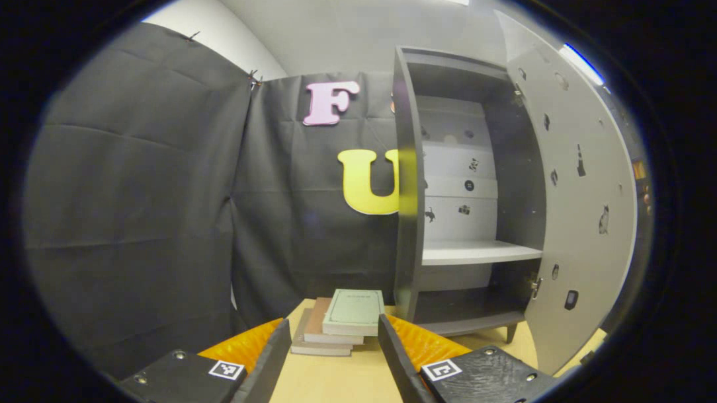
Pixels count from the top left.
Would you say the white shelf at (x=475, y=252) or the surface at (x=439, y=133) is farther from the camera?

the surface at (x=439, y=133)

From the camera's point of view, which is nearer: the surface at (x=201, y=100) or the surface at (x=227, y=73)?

the surface at (x=201, y=100)

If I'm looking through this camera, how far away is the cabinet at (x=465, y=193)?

roughly 722 mm

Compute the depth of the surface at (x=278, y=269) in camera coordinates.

roughly 923 mm

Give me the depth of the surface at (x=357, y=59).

roughly 2000 mm

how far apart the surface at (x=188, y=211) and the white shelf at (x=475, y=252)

roughly 981 mm

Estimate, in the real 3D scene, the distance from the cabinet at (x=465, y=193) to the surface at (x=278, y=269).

roughly 910 mm

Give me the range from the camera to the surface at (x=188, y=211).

roughly 632 mm

